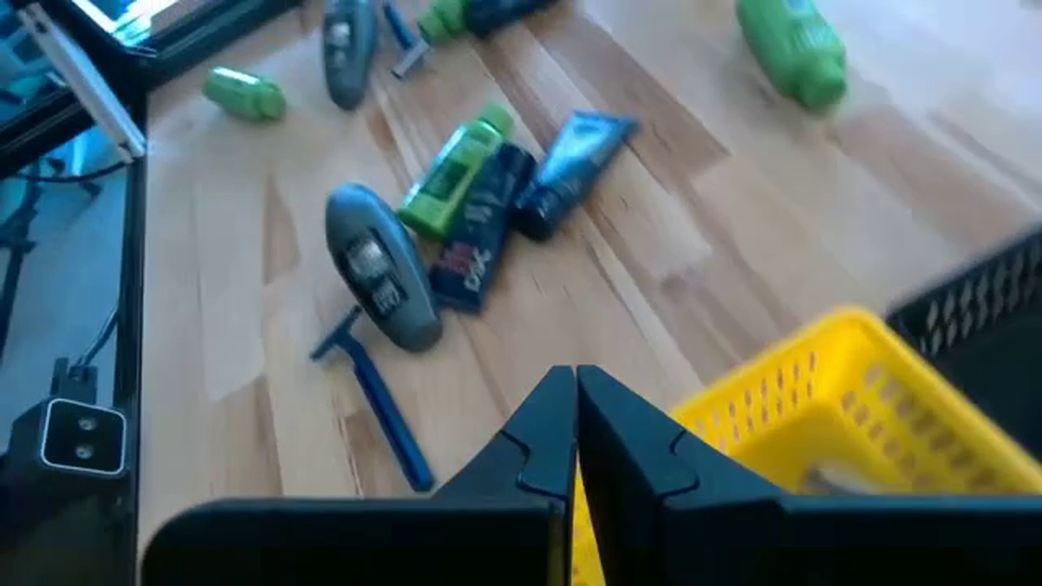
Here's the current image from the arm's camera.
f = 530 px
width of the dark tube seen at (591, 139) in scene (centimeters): 3.2
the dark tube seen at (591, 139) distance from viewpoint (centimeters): 31.7
